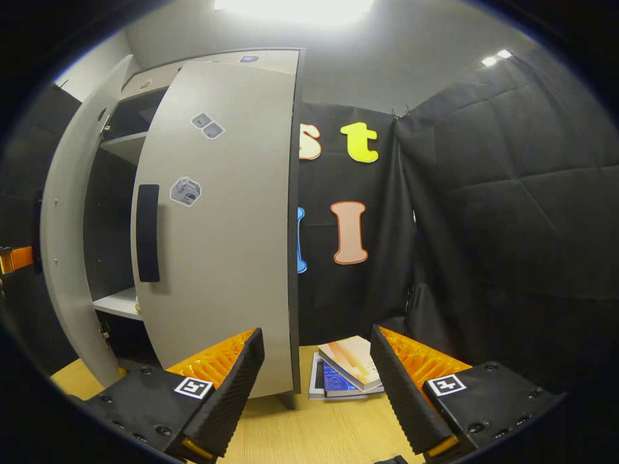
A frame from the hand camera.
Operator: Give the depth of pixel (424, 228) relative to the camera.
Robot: 35.5 inches.
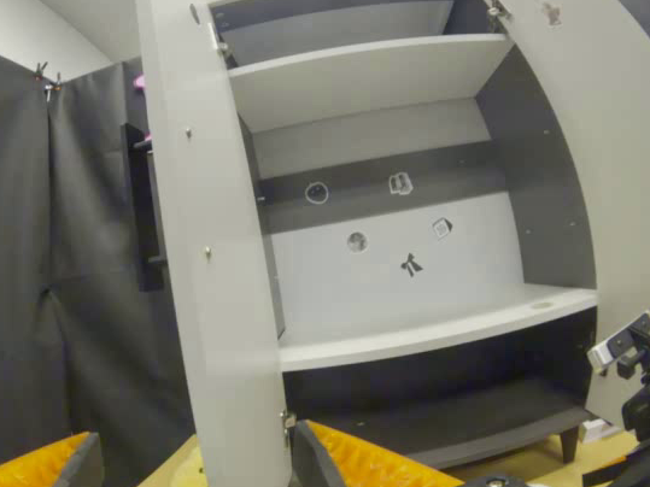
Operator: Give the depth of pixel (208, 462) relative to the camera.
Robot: 8.6 inches.
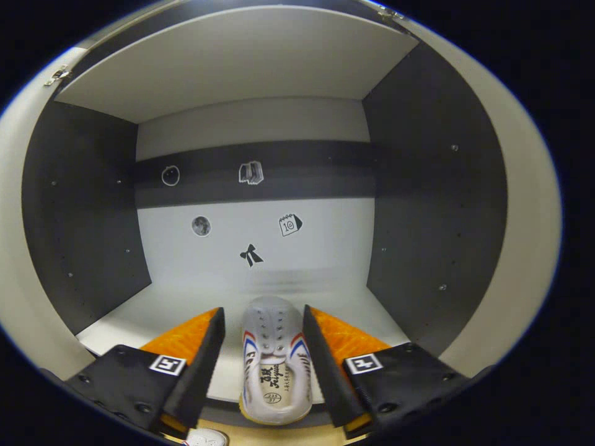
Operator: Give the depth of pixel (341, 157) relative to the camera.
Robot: 13.3 inches.
